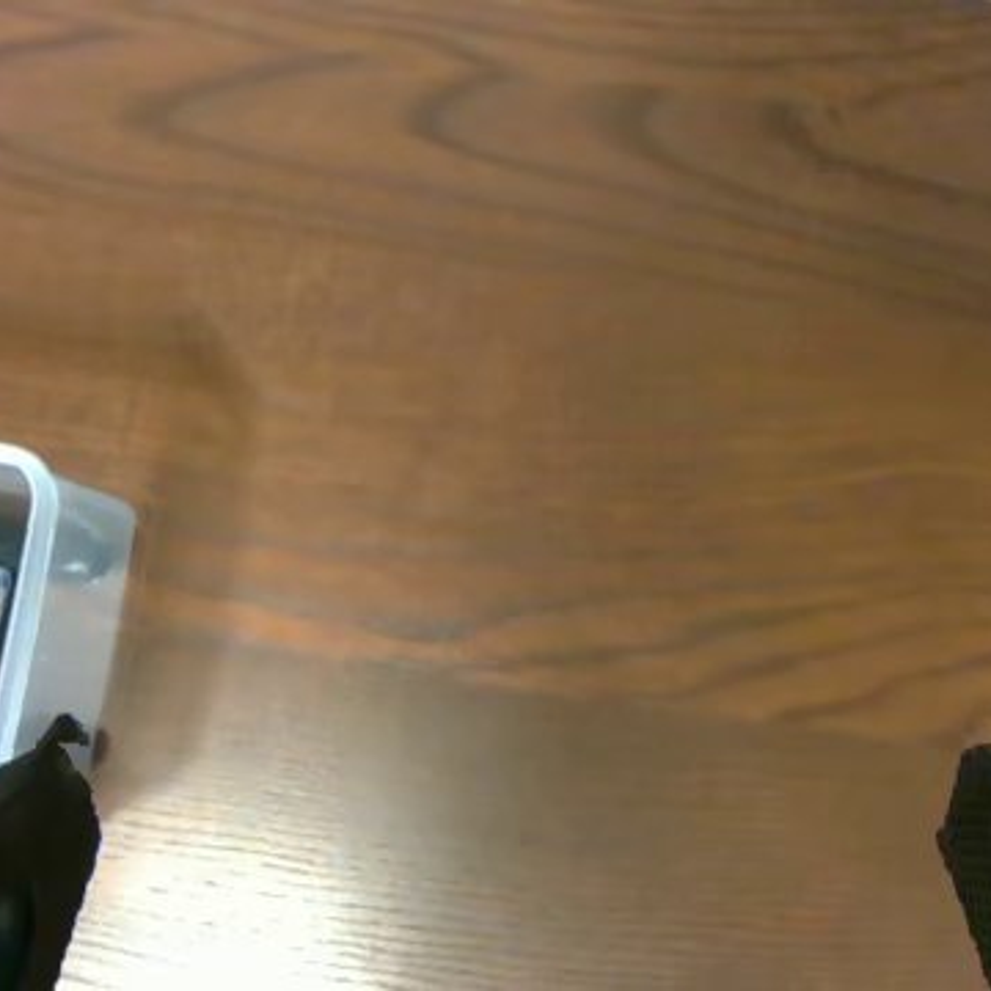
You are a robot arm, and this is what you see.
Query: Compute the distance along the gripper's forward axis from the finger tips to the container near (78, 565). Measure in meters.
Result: around 0.27m
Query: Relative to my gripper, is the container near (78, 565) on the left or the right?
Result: left
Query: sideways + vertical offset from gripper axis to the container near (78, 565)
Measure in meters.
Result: left 0.19m / down 0.12m
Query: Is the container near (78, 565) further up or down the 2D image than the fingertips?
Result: up
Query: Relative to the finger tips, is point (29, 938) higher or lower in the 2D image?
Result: lower
